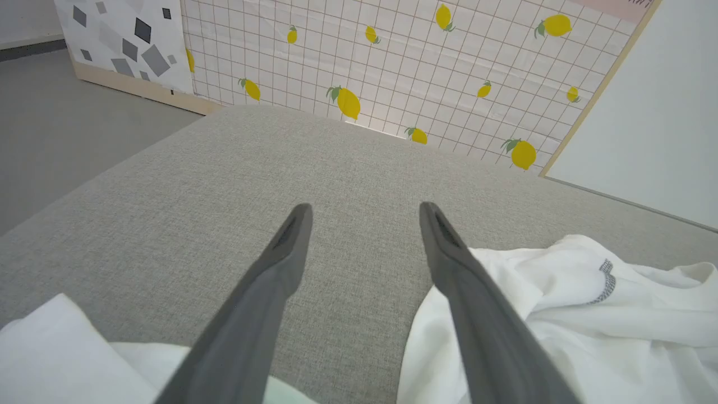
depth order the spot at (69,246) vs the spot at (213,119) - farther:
the spot at (213,119)
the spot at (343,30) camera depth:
758 millimetres
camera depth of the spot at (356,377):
142 millimetres
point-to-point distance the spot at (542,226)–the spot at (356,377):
238 millimetres
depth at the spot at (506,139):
839 millimetres
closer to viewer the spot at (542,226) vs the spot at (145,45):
the spot at (542,226)
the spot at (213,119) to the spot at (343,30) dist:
560 millimetres
